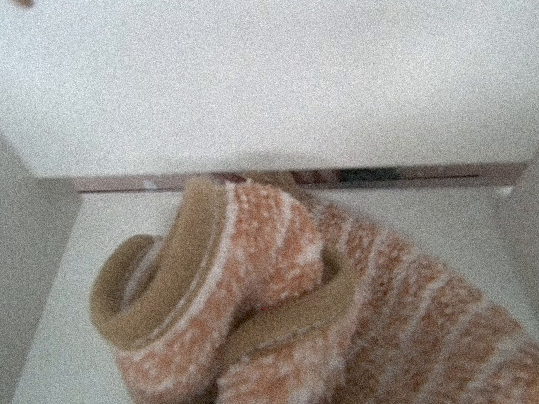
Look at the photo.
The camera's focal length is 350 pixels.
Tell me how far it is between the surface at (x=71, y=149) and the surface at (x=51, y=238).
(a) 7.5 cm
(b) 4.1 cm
(b)
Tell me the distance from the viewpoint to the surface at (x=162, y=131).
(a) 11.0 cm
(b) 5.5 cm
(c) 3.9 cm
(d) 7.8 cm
(a)
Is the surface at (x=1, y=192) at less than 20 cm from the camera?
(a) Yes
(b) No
(a)
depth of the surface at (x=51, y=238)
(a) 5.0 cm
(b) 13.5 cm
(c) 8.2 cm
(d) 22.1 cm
(b)
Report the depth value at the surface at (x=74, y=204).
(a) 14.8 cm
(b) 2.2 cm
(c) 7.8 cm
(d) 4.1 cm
(a)
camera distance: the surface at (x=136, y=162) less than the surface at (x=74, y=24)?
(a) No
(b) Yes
(a)
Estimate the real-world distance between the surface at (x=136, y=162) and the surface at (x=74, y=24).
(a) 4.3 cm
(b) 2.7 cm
(a)
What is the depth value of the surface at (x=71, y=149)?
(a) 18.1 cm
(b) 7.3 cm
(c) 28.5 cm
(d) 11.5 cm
(d)
